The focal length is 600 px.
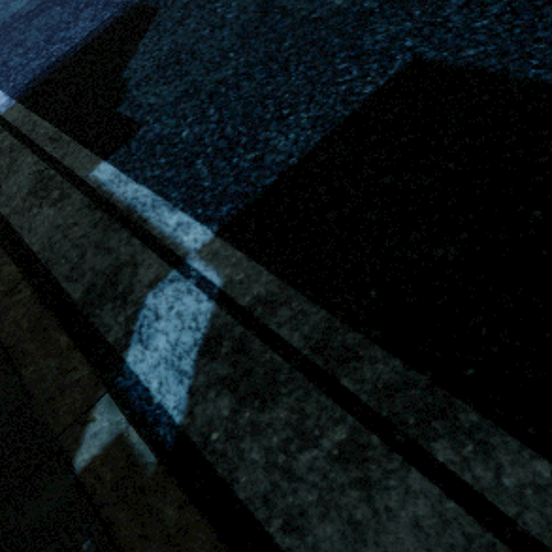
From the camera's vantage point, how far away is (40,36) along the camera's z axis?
6597 millimetres

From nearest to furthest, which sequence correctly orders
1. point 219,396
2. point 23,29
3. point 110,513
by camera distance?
1. point 110,513
2. point 219,396
3. point 23,29

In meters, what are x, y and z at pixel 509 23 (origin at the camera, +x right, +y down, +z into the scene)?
(1.11, -1.15, 3.12)

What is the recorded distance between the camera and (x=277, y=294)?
2.50m

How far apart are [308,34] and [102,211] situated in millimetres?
1635

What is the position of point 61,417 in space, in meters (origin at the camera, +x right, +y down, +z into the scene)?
(-0.91, 0.61, 2.51)

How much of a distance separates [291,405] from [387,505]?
0.53m

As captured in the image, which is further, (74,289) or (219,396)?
(74,289)

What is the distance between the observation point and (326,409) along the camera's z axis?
1989mm

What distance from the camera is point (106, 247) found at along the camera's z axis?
3336mm

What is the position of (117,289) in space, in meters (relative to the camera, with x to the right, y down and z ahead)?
(-0.77, 0.09, 3.03)

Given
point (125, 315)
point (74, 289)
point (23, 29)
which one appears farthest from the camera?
point (23, 29)

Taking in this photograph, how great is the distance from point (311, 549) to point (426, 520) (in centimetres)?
36

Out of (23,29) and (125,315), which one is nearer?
(125,315)

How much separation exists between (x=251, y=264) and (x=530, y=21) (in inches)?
68.1

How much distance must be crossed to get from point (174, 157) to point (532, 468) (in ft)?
9.00

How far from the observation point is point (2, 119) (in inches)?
215

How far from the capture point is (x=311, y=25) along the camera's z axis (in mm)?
4057

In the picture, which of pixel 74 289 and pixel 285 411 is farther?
pixel 74 289

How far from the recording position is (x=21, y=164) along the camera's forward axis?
4626mm

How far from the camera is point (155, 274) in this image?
297 cm

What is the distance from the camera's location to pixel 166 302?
9.12 ft

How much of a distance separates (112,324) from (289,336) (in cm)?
102
